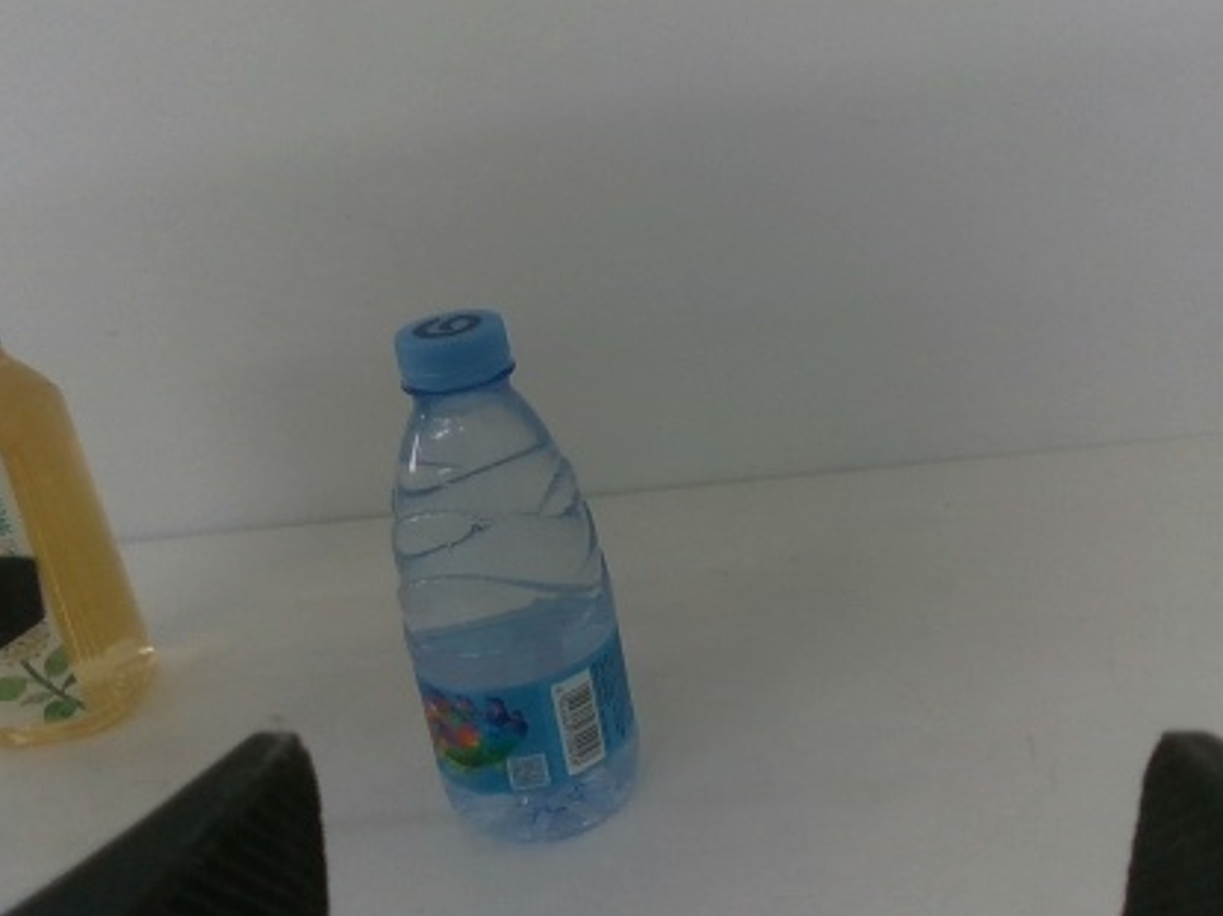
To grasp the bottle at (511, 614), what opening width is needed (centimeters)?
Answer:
~6.1 cm.
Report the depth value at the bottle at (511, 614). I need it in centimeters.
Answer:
~38.5 cm.
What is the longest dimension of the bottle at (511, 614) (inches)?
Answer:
~6.5 in.
